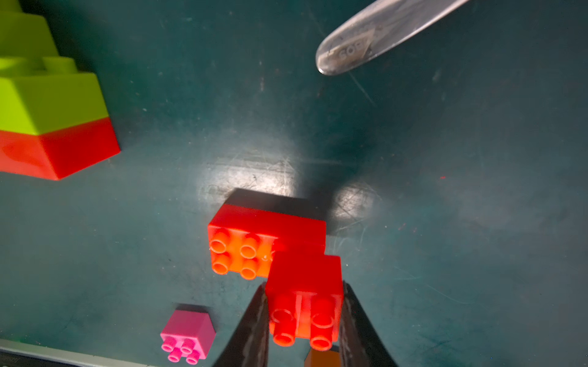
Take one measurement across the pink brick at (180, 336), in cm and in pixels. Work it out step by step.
True size ≈ 4.3 cm
Edges: (160, 334), (213, 340)
Size in the image = √((213 - 160)² + (340 - 334)²) = 53 px
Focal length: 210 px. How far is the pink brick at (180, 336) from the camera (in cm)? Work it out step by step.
Depth = focal length · true size / size in the image = 210 · 4.3 / 53 = 17.0 cm
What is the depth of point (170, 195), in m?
0.128
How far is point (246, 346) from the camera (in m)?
0.062
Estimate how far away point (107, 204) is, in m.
0.138
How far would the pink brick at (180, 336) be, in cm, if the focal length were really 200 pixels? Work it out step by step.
Depth = focal length · true size / size in the image = 200 · 4.3 / 53 = 16.2 cm
